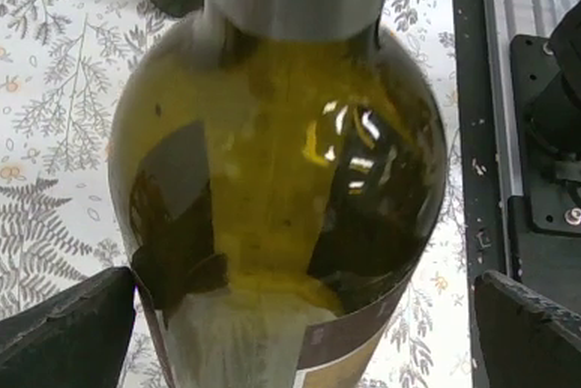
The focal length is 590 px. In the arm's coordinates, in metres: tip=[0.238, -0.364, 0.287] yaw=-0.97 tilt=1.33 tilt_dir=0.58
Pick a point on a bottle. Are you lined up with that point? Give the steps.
Bottle: pixel (278, 158)
Where the gripper would land if lowered vertically: (301, 286)
Gap right in the picture: about -0.010 m
Gap up in the picture: about 0.002 m
Picture right, in the arm's axes = (cos(yaw), sin(yaw)) = (cos(-0.97), sin(-0.97)) = (0.565, -0.825)
Picture up, in the arm's axes = (-sin(yaw), cos(yaw)) = (0.825, 0.565)
Move = gap right * picture right + gap up * picture up = -0.010 * (0.565, -0.825) + 0.002 * (0.825, 0.565) = (-0.004, 0.009) m
New position = tip + move = (0.238, -0.364) + (-0.004, 0.009) = (0.234, -0.355) m
Length of the move = sqrt((-0.004)^2 + 0.009^2) = 0.010 m
Lined up (within 0.02 m)? 0.010 < 0.02, so yes
